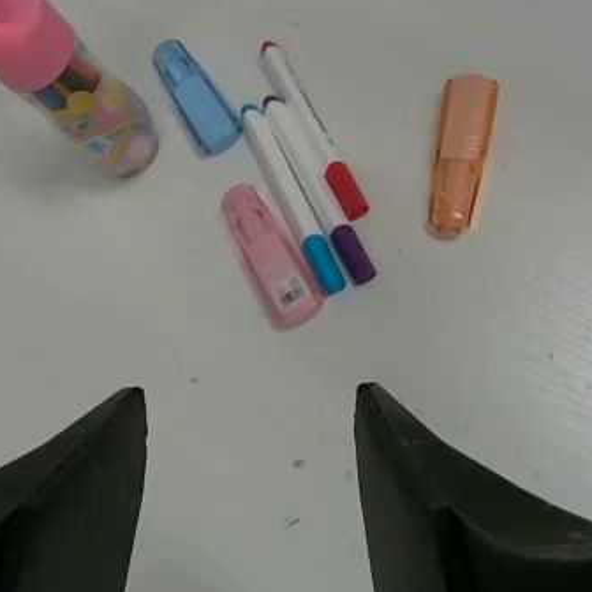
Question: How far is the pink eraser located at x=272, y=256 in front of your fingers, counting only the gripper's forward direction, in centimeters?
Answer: 17.0

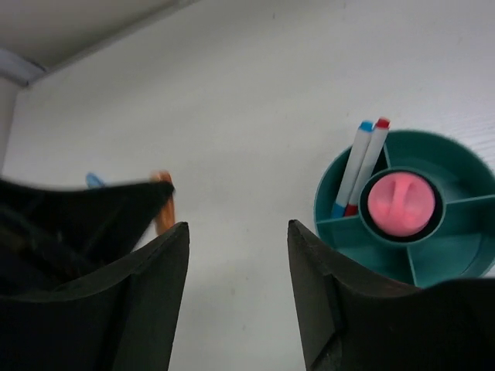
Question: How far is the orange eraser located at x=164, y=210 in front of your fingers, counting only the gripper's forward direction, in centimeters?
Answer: 5.2

